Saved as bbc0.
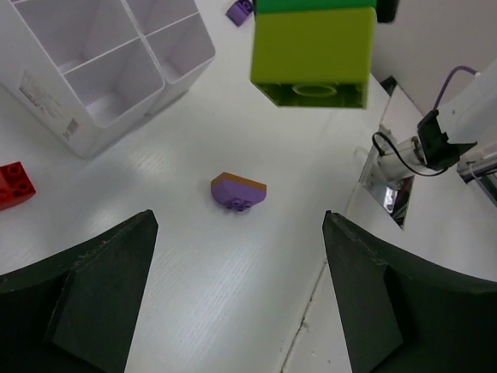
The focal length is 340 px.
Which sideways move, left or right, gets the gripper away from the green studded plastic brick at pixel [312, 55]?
left

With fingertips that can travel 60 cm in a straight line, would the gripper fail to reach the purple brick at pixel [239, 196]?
no

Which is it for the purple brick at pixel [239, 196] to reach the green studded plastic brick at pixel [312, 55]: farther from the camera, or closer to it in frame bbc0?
closer

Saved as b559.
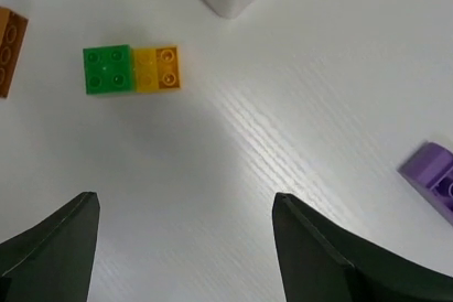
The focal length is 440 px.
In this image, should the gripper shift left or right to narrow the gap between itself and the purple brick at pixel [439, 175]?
right

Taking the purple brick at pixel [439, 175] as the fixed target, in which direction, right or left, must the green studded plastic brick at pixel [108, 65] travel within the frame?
right

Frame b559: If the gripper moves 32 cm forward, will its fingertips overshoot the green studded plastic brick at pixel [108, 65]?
yes

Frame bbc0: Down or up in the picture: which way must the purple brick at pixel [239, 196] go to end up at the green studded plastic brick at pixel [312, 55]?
up

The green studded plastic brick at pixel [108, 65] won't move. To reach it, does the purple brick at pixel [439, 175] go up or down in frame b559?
up

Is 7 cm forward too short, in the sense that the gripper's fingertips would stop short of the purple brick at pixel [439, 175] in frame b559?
yes

